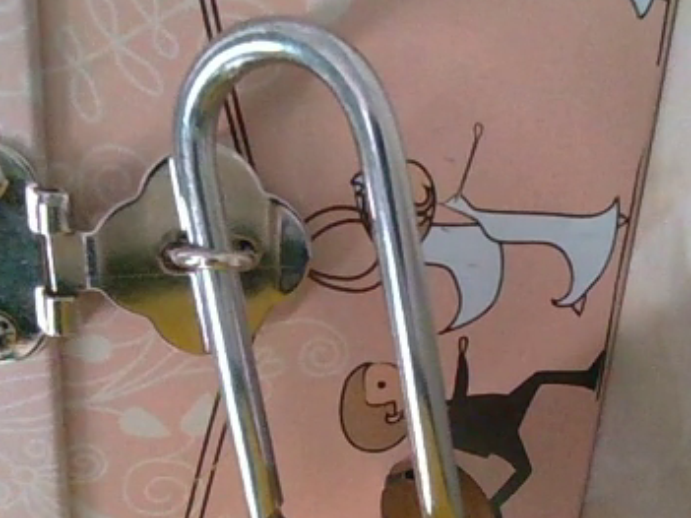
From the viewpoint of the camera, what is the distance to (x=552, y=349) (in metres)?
0.107

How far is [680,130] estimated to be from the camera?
0.091 m

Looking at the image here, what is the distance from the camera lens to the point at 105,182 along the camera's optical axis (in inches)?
3.83

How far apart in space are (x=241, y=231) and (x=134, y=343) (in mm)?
21

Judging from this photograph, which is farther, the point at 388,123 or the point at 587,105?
the point at 587,105

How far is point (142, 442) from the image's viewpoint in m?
0.104

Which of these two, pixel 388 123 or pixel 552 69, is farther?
pixel 552 69

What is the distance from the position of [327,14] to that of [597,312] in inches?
2.09

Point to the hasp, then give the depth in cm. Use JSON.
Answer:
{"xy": [113, 249], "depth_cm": 9.7}

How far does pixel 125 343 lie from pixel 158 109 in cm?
2.9

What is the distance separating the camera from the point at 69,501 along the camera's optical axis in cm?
10.4

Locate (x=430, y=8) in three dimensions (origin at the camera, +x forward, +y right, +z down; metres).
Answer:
(0.097, 0.010, -0.030)

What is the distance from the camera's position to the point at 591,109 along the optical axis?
0.333 ft

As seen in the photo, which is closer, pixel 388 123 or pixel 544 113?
pixel 388 123

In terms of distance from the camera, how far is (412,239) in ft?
0.253

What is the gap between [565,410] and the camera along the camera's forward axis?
109 millimetres

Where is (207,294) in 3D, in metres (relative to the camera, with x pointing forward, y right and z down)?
(0.090, -0.015, 0.004)
